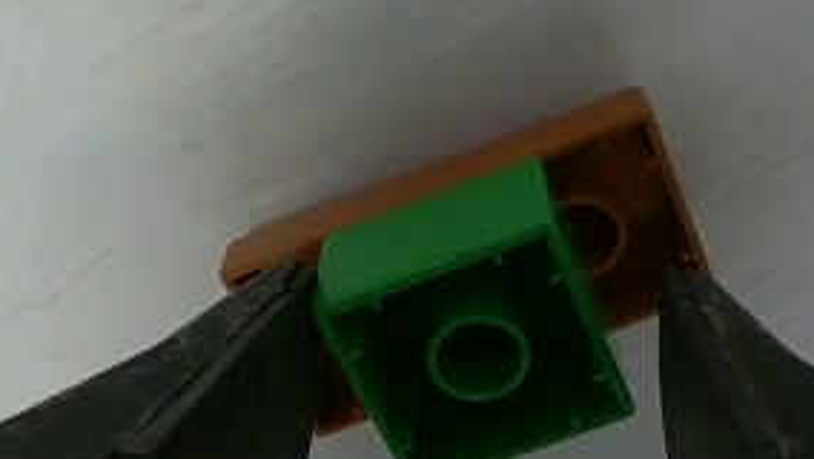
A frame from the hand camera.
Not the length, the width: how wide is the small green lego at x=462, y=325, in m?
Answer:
0.032 meters wide.
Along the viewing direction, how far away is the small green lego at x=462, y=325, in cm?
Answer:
Its depth is about 14.7 centimeters.
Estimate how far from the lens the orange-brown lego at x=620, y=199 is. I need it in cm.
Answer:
16.0 centimeters from the camera.
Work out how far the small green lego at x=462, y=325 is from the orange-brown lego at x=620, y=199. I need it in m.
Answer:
Estimated: 0.030 meters.
